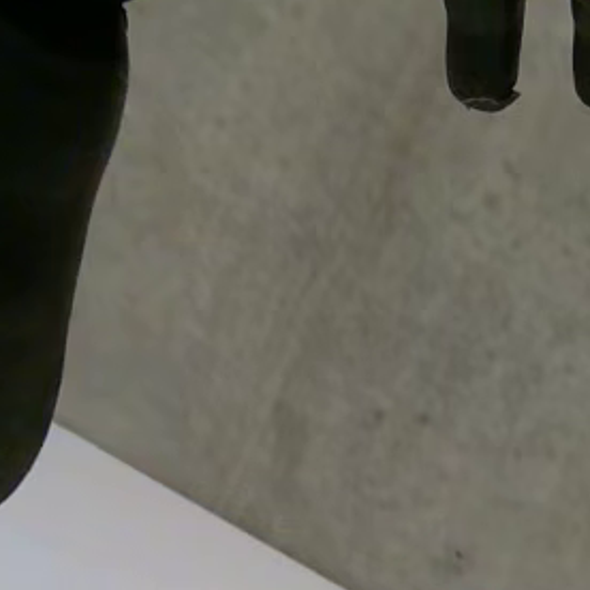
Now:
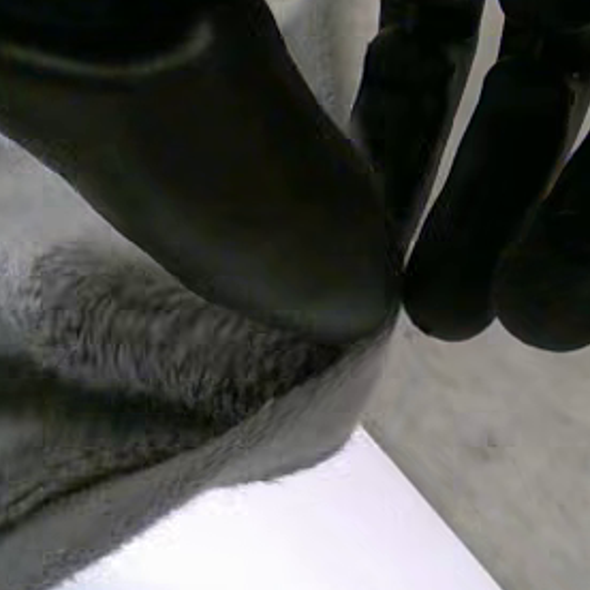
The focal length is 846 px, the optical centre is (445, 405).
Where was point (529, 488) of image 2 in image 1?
[510, 582]
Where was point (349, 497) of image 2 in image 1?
out of view
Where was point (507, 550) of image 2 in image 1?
out of view
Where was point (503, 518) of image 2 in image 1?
out of view
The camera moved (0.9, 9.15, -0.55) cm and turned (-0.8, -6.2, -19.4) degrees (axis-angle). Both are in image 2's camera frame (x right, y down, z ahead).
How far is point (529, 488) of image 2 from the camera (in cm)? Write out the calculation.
Match in image 1: (510, 582)
Lens distortion: small
With the camera's turn undone = (510, 582) rotated by (0.8, 6.2, 19.4) degrees = (540, 599)
Disparity in y = 599 - 488 = 111 px
Pixels from centre = 599 - 405 = 194 px
Depth = (focal length * move down - pixels from centre * move ahead) / disparity = (846 * 9.15 - 194 * (-0.55)) / 111 = (7740.9 - (-106.7)) / 111 = 7847.6 / 111 = 70.7 cm
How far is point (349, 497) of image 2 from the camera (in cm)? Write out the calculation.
Match in image 1: out of view, so can't triangulate
Estimated depth ≈ 65.1 cm
